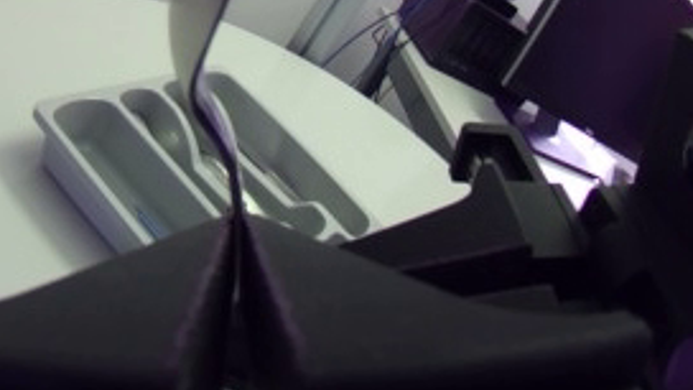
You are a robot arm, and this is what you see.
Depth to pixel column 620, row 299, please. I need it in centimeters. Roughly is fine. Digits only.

11

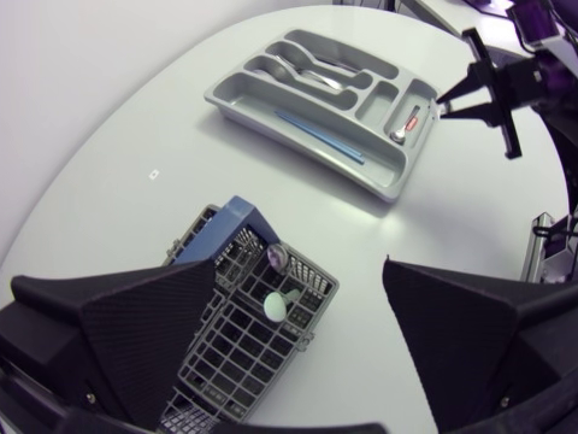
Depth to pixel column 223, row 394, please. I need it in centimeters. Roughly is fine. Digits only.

19

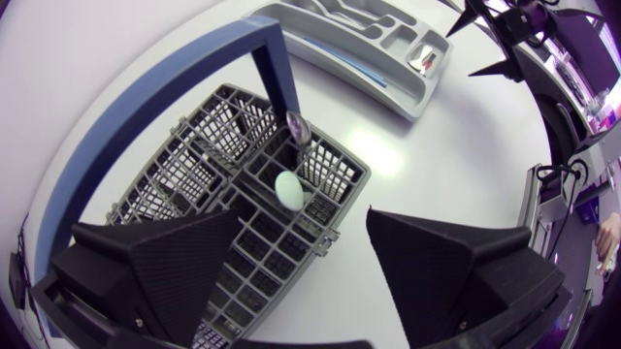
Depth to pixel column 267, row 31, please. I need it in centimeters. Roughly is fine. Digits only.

8

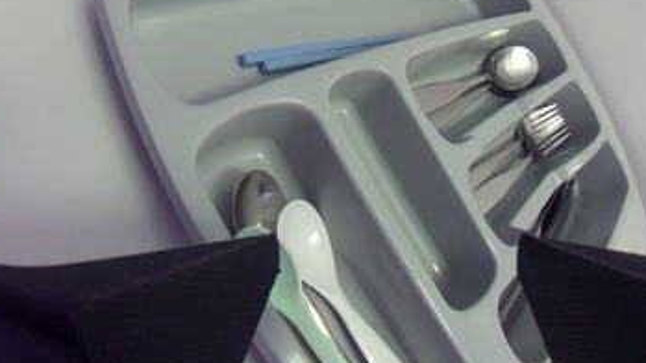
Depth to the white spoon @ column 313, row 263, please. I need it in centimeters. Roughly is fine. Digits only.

19

